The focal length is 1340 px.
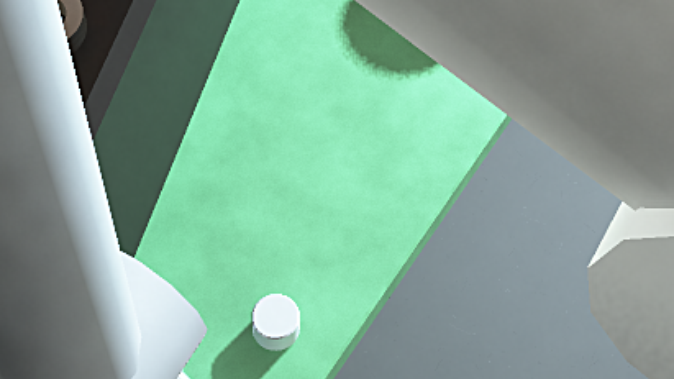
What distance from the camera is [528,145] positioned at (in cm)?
170.5

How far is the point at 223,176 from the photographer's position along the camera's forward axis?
90.4 centimetres

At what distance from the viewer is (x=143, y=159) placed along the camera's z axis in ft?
2.729

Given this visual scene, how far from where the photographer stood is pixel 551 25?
23.3 centimetres
